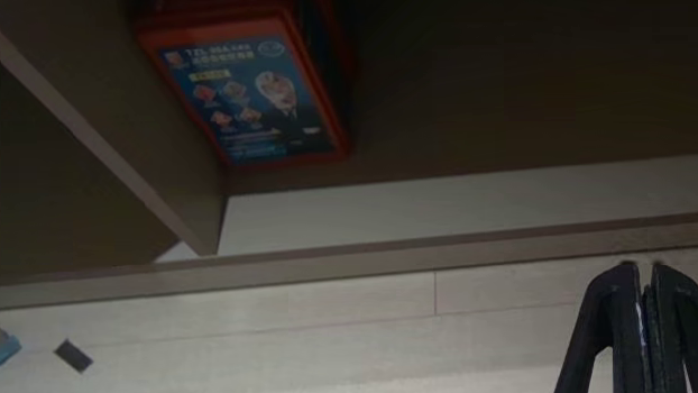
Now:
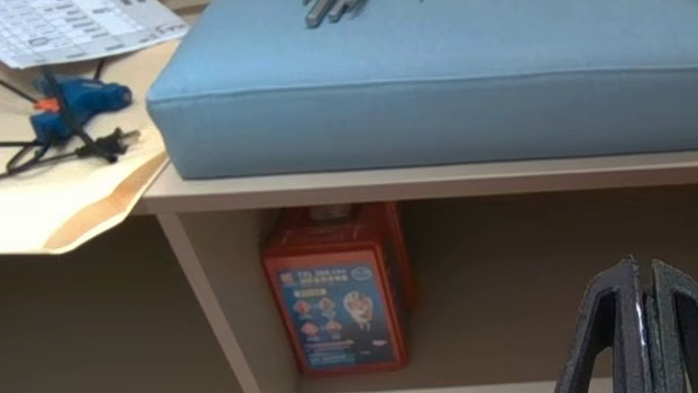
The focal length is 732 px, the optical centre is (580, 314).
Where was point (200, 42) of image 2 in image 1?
out of view
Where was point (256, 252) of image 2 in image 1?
[122, 24]
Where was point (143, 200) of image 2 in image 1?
out of view
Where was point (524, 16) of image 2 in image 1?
out of view
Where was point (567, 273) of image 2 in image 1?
[541, 21]
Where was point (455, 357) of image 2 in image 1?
[408, 141]
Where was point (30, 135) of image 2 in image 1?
out of view
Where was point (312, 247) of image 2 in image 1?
[199, 13]
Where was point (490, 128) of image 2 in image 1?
out of view
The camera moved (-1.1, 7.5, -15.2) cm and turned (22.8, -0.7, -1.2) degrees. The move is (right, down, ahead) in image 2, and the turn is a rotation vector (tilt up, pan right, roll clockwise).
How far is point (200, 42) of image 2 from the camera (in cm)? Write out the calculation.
Match in image 1: out of view, so can't triangulate
Depth ≈ 64.7 cm
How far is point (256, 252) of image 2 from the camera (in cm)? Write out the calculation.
Match in image 1: (122, 24)
Lens distortion: small
Without the rotation = (122, 24) rotated by (-22.8, 0.7, 1.2) degrees = (169, 322)
Shift in x = 169 − 256 = -87 px
Pixels from centre = 169 − 580 = -411 px
Depth = (focal length × move right − pixels from centre × move ahead) / shift = (732 × (-1.1) − (-411) × (-15.2)) / (-87) = (-805.2 − 6247.2) / (-87) = -7052.4 / (-87) = 81.1 cm
